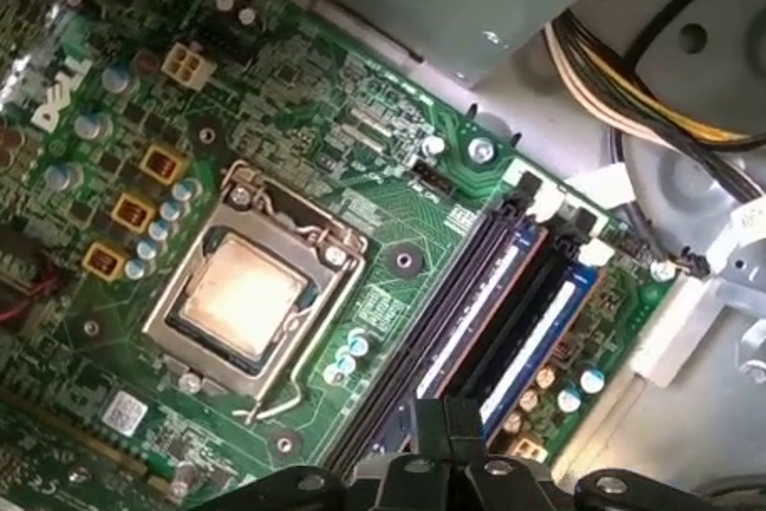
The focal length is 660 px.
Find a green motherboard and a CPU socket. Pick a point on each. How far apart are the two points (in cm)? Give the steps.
Green motherboard: at (165, 116), depth ≈ 21.1 cm
CPU socket: at (269, 270), depth ≈ 21.3 cm
Difference across the image ≈ 5.9 cm
Depth difference = 21.3 - 21.1 = 0.2 cm
Total distance = √(difference across the image² + depth difference²) = √(5.9² + 0.2²) = 5.9 cm
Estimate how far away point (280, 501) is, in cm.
10.6
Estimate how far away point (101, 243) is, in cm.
21.0
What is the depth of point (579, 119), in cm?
22.3
